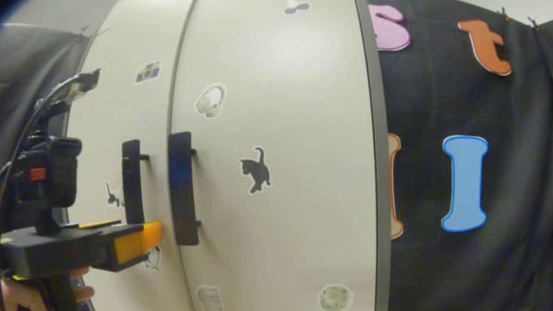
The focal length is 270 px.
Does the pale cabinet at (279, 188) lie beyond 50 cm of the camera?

No.

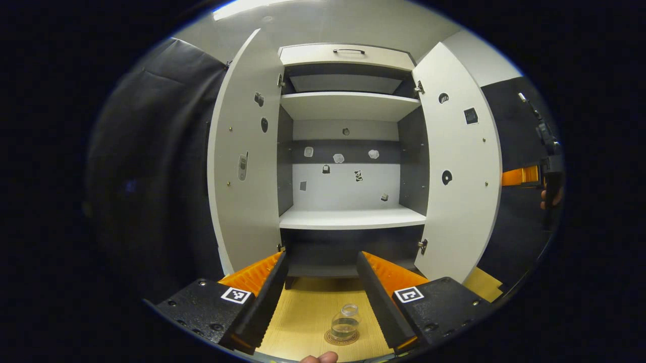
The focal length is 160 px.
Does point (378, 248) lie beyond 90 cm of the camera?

No.

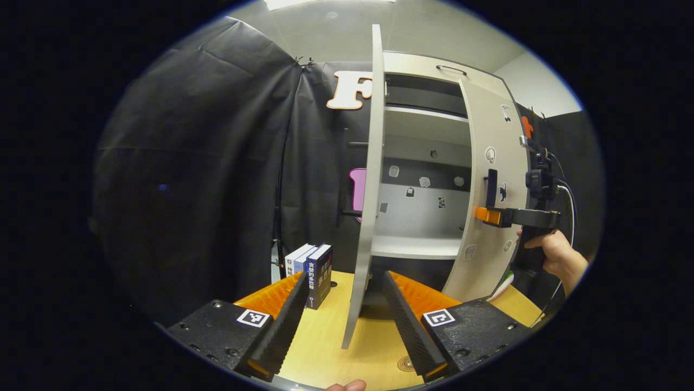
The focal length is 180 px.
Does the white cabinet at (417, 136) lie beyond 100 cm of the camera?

No.

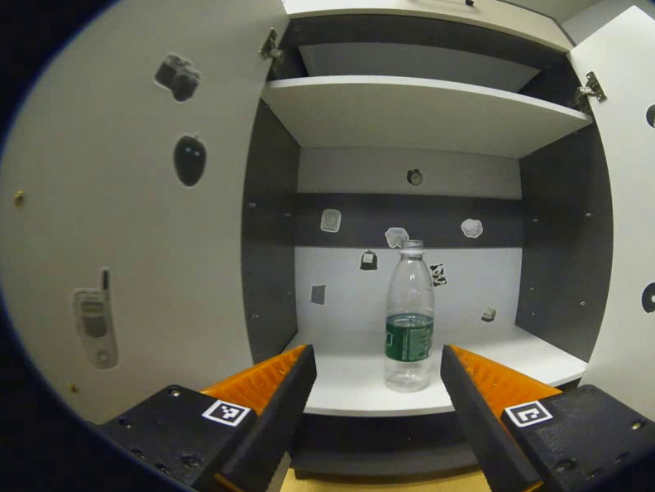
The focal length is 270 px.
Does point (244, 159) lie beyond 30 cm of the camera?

No.

